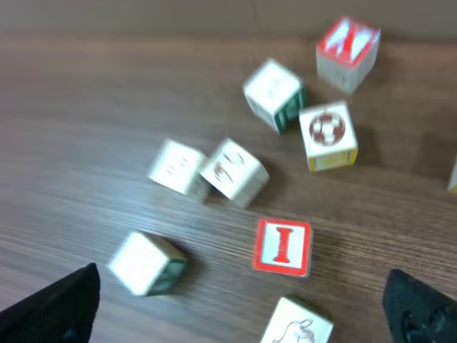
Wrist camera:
How far to the left or right of where the gripper is pointing is the pale cube at pixel (326, 124)? (Unit: inches) No need to be exact. Tell me briefly.
=> Should be 2 inches right.
Along the gripper's forward direction, how far do the fingertips have left to the pale cube at pixel (326, 124)? (Unit: inches) No need to be exact. Tell me briefly.
=> 5 inches more.
Robot, how far are your fingertips from the green-marked cube at pixel (148, 263)? (Unit: inches) No need to be exact. Tell me briefly.
=> About 5 inches straight-line.
